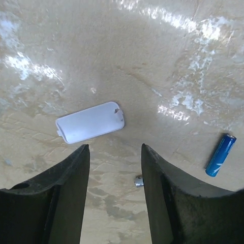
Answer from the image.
**Question:** How much length does the blue battery located at 220,154 have in cm? Tell me briefly.
**Answer:** My estimate is 4.4cm.

**Question:** distance from camera to the blue battery located at 220,154 in cm? Tell me briefly.
**Answer:** Roughly 17.9cm from the viewpoint.

**Question:** How far into the scene is the cover located at 90,122, counting from the camera in cm? Tell me briefly.
**Answer:** The cover located at 90,122 sits about 18.1cm away.

